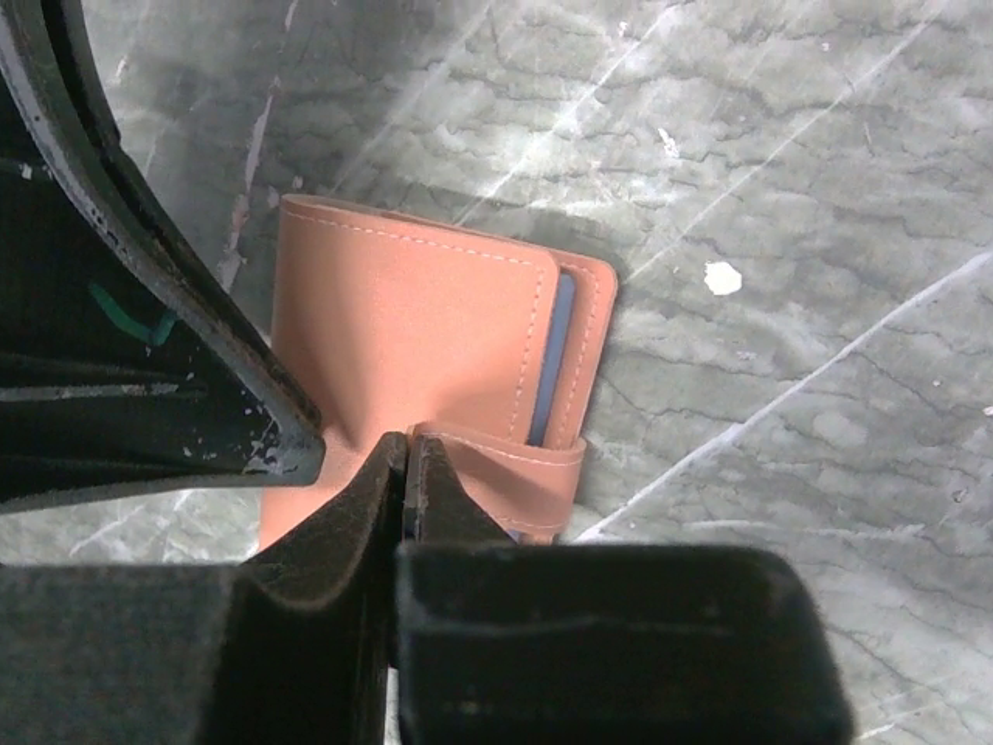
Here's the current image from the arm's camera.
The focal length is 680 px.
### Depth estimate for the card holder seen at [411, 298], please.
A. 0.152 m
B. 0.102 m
A

